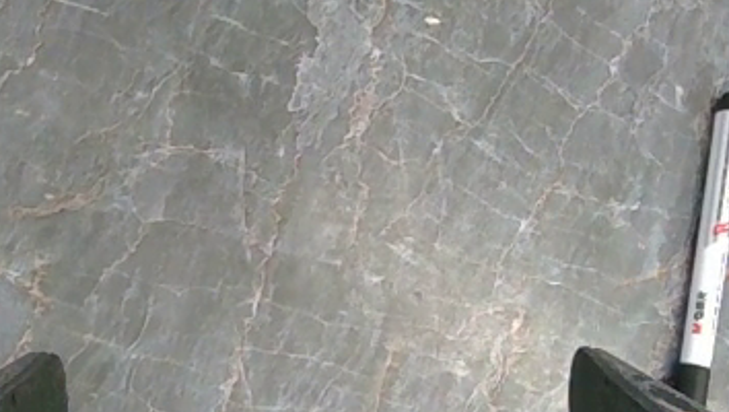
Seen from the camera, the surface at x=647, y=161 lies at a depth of three hundred twenty-six millimetres.
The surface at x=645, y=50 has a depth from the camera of three hundred thirty-two millimetres.
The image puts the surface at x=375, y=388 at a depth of two hundred ninety-one millimetres.
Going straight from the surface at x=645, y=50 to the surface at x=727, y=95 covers thirty-three millimetres.
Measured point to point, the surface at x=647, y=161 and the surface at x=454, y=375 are one hundred six millimetres apart.
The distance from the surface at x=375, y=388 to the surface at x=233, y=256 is sixty-four millimetres.
